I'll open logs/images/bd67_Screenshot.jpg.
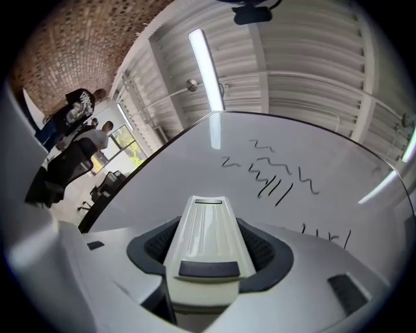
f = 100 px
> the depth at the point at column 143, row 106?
230.6 cm
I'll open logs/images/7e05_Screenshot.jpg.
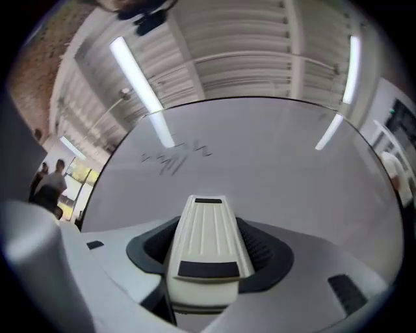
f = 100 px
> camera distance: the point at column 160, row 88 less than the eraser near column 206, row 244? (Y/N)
N
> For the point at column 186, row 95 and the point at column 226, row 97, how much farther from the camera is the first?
88.7 cm
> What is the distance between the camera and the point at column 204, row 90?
124.2 cm
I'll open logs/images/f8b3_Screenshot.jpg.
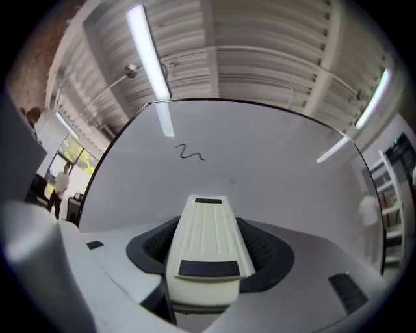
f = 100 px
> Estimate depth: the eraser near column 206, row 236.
6.8 cm
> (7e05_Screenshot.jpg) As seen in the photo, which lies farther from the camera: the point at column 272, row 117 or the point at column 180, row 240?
the point at column 272, row 117
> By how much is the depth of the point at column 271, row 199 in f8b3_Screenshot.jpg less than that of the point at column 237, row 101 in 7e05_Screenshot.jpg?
20.6 cm
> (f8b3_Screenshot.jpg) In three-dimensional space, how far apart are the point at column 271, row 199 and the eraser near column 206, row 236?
11.9 cm
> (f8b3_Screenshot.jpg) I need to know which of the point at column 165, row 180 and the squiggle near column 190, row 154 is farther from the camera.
the squiggle near column 190, row 154
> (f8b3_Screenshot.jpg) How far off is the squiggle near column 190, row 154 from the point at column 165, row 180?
6.8 cm
